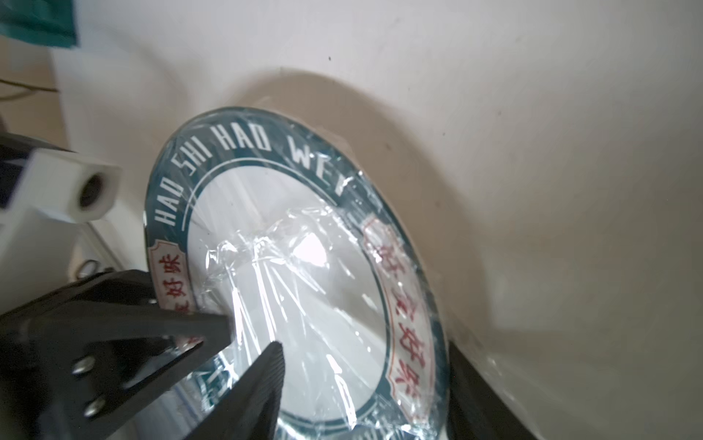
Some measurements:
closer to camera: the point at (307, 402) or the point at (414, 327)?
The point at (414, 327)
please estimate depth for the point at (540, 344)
0.076 meters
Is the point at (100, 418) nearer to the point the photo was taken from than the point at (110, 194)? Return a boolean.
True
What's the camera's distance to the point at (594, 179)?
0.062 meters
